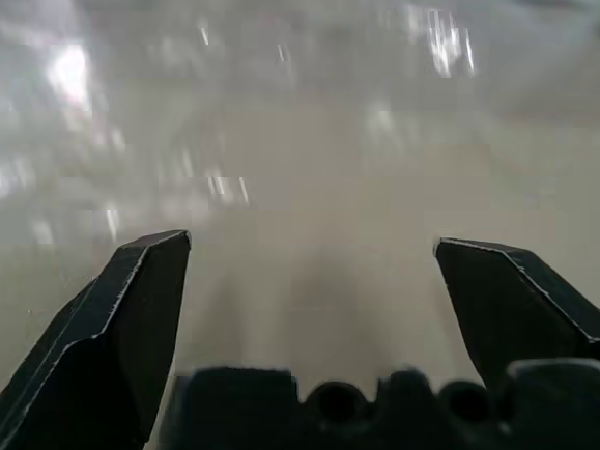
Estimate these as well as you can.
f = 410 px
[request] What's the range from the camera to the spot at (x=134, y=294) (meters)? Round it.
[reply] Roughly 0.07 m
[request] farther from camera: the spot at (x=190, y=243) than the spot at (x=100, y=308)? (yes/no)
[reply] Yes
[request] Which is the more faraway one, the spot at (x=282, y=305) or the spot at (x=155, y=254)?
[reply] The spot at (x=282, y=305)
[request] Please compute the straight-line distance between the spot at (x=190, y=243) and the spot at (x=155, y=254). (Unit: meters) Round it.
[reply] Roughly 0.02 m
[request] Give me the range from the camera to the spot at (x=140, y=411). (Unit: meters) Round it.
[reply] Roughly 0.07 m
